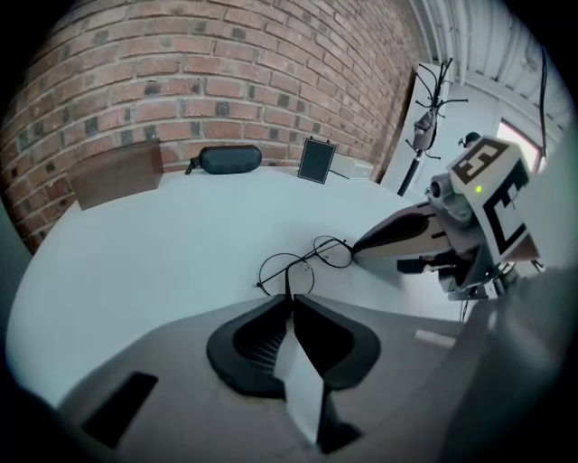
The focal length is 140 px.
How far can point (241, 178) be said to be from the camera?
316 millimetres

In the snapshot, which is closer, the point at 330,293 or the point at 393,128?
the point at 330,293

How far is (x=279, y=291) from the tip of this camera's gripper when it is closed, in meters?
0.023

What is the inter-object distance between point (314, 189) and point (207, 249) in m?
0.293

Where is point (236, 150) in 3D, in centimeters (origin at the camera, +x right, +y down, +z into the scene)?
(-13.3, -19.4, 30.1)

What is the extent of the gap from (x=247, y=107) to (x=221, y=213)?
352 millimetres

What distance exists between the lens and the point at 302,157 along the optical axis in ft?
1.200

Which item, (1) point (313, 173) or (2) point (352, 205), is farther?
(1) point (313, 173)

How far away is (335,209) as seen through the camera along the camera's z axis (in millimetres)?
283

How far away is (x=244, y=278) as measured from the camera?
4.93 inches

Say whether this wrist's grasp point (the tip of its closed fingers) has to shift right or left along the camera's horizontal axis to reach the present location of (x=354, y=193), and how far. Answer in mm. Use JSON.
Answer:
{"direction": "right", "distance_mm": 200}

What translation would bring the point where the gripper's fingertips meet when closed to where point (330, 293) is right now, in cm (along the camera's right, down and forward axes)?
(3.5, 1.4, 2.0)

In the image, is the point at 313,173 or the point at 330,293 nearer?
the point at 330,293

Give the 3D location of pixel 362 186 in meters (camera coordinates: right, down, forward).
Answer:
(0.298, -0.170, 0.507)

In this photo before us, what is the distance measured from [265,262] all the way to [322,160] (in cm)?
33.4

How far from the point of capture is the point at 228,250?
14.5cm

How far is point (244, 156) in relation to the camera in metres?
0.316

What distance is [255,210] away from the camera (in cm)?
21.9

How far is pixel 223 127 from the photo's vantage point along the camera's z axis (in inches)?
12.36

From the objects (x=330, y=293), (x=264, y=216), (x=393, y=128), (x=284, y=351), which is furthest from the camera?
(x=393, y=128)

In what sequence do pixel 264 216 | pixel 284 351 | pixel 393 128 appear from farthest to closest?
pixel 393 128 → pixel 264 216 → pixel 284 351

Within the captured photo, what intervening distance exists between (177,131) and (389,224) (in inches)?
19.34

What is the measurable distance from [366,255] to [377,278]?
0.167ft

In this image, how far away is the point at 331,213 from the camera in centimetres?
26.1

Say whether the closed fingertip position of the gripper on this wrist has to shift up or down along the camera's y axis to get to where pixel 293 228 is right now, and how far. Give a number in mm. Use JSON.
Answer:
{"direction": "up", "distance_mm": 54}

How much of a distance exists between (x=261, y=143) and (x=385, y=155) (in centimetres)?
121.9

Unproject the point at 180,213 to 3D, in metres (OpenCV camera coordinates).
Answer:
(-0.164, -0.022, 0.173)
